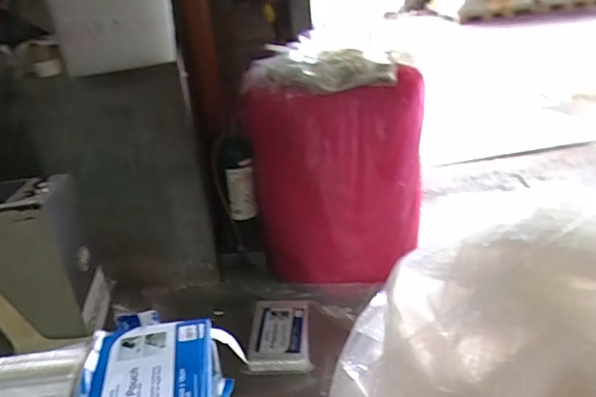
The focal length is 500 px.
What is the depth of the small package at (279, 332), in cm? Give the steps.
Opposite edges: (279, 301), (279, 373)
Physical size ≈ 25.5 cm
Size in pixels = 373 − 301 = 72 px
Depth = focal length × physical size ÷ size in pixels = 500 × 25.5 ÷ 72 = 177.1 cm
